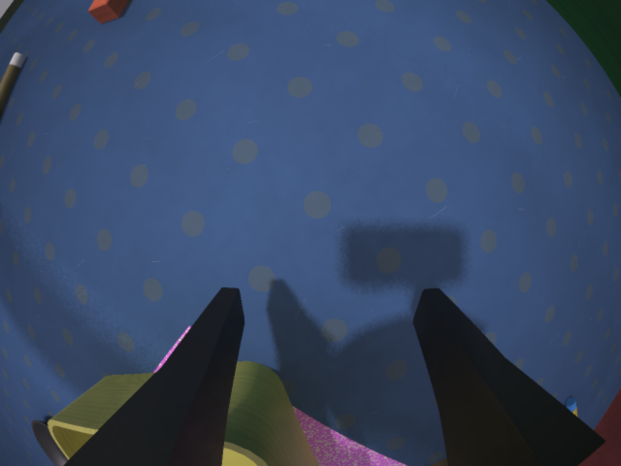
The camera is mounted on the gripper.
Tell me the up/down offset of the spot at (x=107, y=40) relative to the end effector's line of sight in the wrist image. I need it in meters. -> Should be 0.140 meters up.
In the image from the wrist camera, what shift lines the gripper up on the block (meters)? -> Move the gripper 0.159 meters left and 0.165 meters up.
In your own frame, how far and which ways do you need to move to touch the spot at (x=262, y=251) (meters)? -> Estimate: 0.031 meters left, 0.001 meters up and 0.037 meters forward.
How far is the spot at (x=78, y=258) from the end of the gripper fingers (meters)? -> Looks like 0.160 meters.
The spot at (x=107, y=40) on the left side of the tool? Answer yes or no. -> yes
